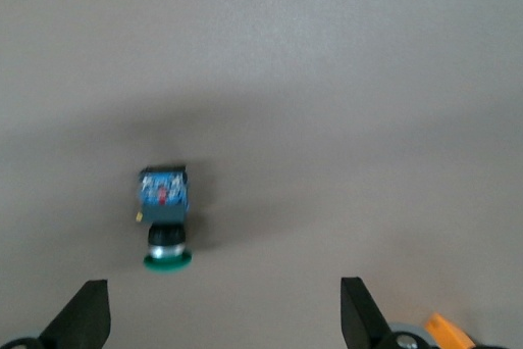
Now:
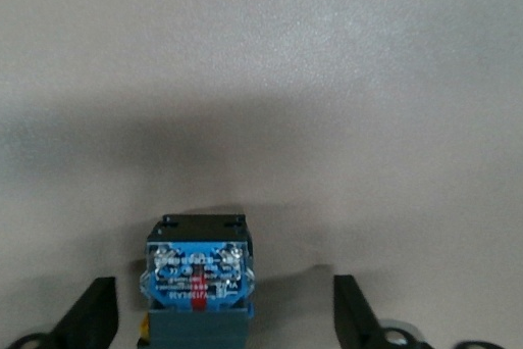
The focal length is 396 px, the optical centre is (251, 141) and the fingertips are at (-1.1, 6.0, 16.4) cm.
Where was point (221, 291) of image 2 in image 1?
[171, 196]
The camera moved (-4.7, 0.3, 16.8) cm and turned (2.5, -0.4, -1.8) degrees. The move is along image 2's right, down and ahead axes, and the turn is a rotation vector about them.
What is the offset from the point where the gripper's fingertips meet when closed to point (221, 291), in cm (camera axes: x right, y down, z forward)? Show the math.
Match in image 1: (171, 196)
Lens distortion: small
Corrected for the turn = (171, 196) rotated by (-2.5, 0.4, 1.8) degrees = (171, 211)
Shift in y = 211 - 291 = -80 px
Pixels from centre = 211 - 141 = 70 px
Depth = (focal length × move down - pixels from centre × move ahead) / shift = (396 × 0.3 - 70 × 16.8) / (-80) = (118.8 - 1176) / (-80) = -1057.2 / (-80) = 13.2 cm
Right of the camera = (x - centre x) × depth / focal length = (221 - 251) × 13.2 / 396 = -1.0 cm
Down from the camera = (y - centre y) × depth / focal length = (291 - 141) × 13.2 / 396 = 5.0 cm
From the fingertips = (right, down, depth) - fingertips = (-1.0, 5.0, 13.2) - (-1.1, 6.0, 16.4) = (0.1, -1.0, -3.2) cm
If I closed now, would that point be between the fingertips? maybe
